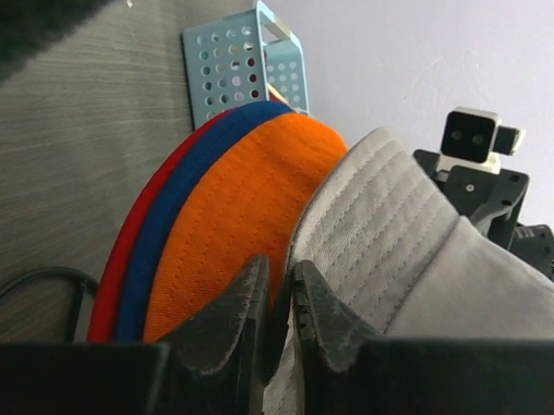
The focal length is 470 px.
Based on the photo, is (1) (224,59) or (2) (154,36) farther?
(1) (224,59)

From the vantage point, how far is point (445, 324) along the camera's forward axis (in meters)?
0.175

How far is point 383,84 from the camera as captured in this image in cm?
73.3

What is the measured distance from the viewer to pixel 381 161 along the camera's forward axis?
191mm

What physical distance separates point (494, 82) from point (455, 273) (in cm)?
61.5

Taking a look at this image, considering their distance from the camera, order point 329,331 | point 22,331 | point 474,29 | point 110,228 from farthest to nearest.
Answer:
point 474,29 > point 110,228 > point 22,331 > point 329,331

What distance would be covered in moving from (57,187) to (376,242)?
7.69 inches

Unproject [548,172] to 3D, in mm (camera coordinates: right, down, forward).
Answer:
(416, -54, 710)

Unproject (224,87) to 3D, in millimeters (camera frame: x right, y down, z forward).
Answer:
(-51, -116, 456)

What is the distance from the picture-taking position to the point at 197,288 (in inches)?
6.37

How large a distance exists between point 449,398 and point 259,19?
446mm

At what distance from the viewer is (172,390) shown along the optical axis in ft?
0.127

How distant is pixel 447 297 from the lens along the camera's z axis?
0.178 meters

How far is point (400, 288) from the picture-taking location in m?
0.178

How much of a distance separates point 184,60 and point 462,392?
474mm

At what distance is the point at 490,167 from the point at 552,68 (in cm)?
39.6

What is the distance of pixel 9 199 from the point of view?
243 millimetres

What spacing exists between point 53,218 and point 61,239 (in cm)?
1.3

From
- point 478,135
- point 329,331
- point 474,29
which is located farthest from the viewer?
point 474,29

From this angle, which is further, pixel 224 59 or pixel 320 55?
pixel 320 55

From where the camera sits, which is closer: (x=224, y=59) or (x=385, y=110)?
(x=224, y=59)

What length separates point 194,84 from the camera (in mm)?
464

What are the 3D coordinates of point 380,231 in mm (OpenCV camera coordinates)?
(40, 9, 180)
